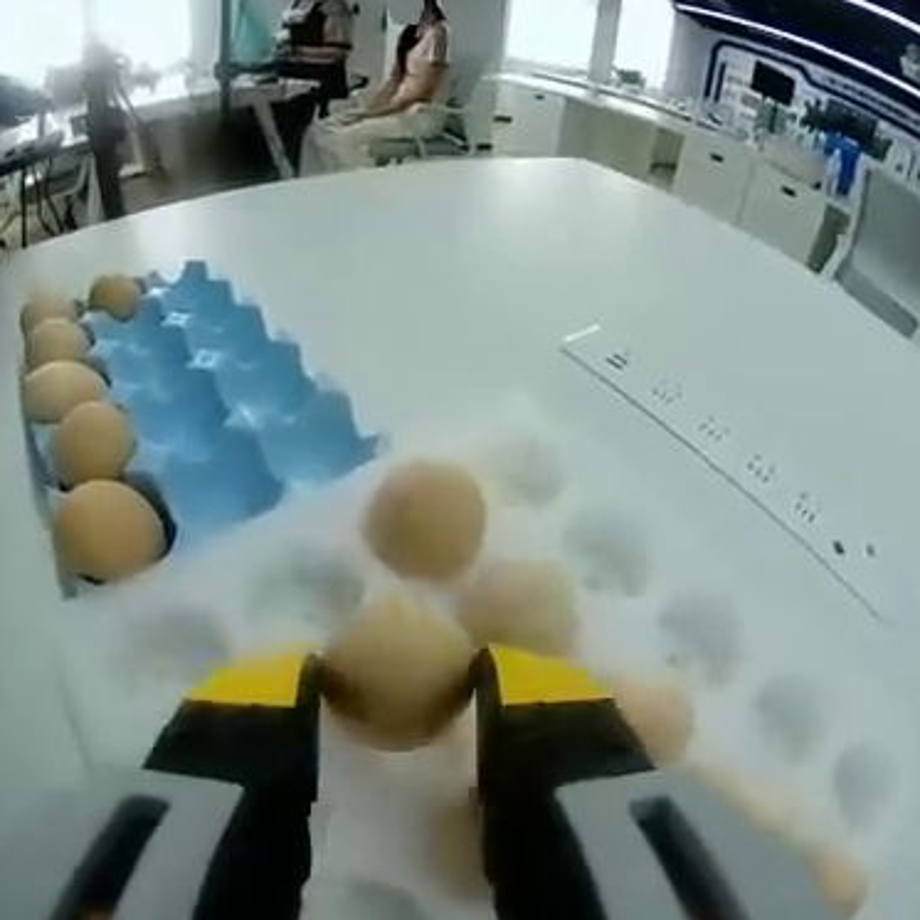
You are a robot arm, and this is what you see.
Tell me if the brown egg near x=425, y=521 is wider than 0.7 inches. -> yes
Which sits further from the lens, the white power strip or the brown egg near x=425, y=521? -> The white power strip is the more distant one.
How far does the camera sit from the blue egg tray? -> 8.5 inches.
